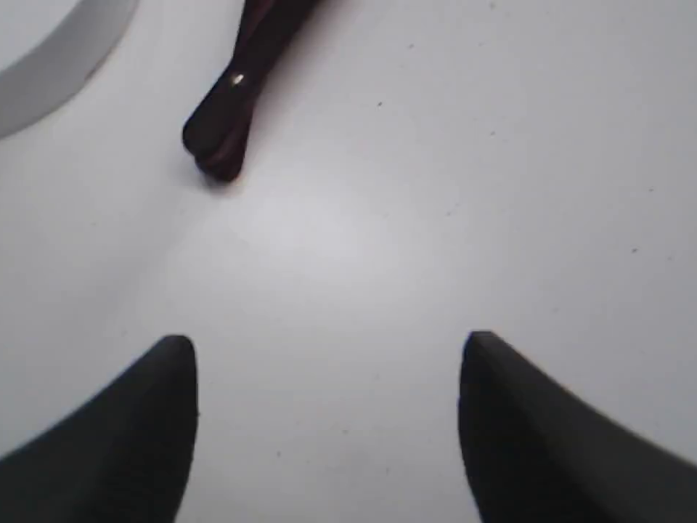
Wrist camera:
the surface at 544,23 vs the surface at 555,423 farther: surface at 544,23
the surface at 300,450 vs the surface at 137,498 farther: surface at 300,450
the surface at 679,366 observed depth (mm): 214
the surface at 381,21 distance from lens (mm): 232
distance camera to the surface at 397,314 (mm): 215
